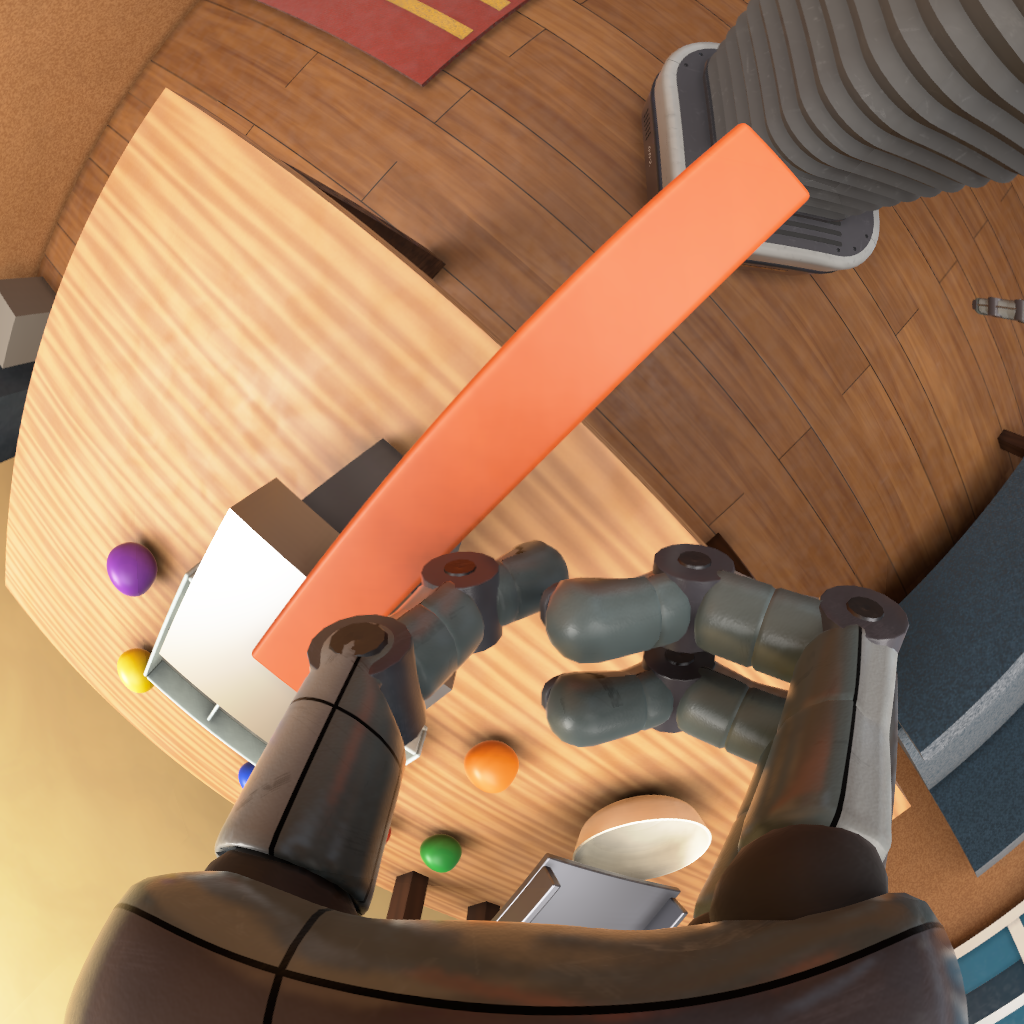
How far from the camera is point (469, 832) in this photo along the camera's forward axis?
0.419m

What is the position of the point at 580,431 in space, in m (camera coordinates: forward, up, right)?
(0.264, 0.045, 0.038)

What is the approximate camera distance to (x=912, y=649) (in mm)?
924

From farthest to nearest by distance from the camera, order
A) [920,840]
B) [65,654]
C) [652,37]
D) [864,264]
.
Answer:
[920,840] → [864,264] → [652,37] → [65,654]

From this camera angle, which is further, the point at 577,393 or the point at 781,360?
the point at 781,360

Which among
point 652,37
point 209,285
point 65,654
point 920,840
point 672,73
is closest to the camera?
point 209,285

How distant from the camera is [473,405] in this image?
111mm

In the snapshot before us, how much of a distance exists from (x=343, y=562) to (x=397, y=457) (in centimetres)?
14.8

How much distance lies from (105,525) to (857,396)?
1.501m

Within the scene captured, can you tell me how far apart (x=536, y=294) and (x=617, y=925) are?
1115 mm

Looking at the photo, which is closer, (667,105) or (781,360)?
(667,105)

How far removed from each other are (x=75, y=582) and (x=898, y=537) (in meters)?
1.852

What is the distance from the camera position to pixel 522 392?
109 millimetres

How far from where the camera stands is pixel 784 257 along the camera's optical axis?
2.366ft

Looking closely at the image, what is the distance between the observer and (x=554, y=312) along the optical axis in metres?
0.102

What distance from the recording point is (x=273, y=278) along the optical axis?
23.8 centimetres

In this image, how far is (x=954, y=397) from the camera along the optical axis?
0.986 meters

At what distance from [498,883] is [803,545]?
1.176 metres

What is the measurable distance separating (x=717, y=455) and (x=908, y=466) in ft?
2.184

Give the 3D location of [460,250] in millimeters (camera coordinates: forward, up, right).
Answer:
(981, 598, -118)

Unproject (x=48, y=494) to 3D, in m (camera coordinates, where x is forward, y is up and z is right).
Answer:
(0.306, 0.017, -0.444)

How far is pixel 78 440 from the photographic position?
284 millimetres

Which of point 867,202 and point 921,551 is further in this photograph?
point 921,551
